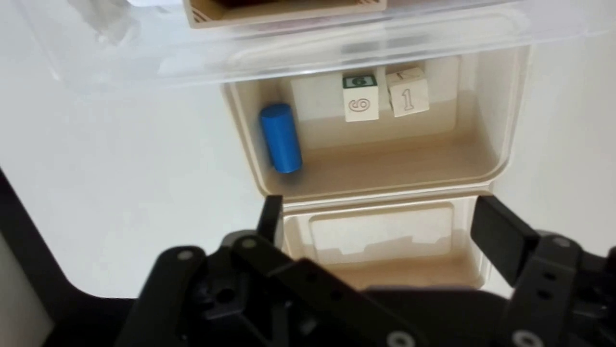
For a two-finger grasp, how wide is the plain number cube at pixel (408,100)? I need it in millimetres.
Around 35 millimetres across.

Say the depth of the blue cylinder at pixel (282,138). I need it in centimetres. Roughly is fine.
The camera is 34 centimetres from the blue cylinder at pixel (282,138).

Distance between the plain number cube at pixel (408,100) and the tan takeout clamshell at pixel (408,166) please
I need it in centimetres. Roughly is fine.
Close to 7 centimetres.

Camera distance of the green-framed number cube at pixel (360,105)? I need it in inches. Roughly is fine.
Roughly 13 inches.

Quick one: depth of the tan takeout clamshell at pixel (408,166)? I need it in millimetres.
That's 363 millimetres.

